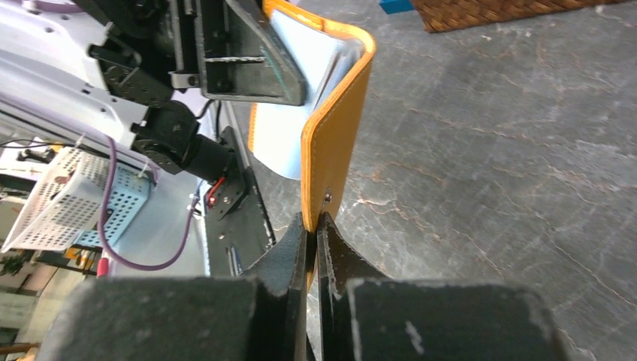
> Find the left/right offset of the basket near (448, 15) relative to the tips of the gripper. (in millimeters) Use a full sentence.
The left/right displacement of the basket near (448, 15) relative to the tool tip is 122 millimeters right.
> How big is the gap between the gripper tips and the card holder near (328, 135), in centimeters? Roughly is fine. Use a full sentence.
From the end effector fingertips to the card holder near (328, 135) it is 6 centimeters.
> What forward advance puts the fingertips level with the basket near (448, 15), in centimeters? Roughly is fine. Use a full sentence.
The remaining forward travel before the fingers are even with the basket near (448, 15) is 22 centimeters.
